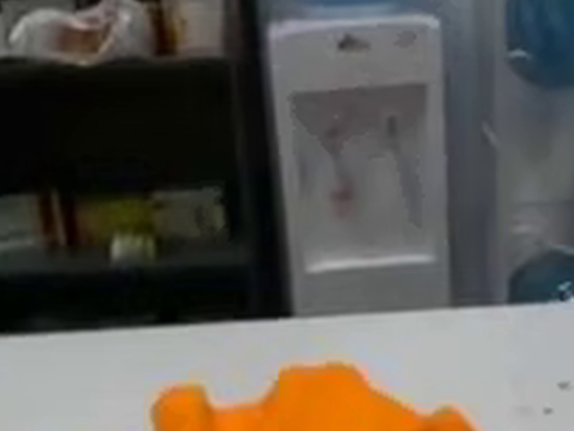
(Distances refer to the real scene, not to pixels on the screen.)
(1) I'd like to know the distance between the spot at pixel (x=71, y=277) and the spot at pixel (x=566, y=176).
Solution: 1.07 m
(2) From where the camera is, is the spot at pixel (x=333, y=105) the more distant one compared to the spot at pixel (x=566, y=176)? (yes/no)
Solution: no
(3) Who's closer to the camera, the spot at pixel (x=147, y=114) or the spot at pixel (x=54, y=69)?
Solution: the spot at pixel (x=54, y=69)
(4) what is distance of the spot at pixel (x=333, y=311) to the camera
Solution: 1.72 m
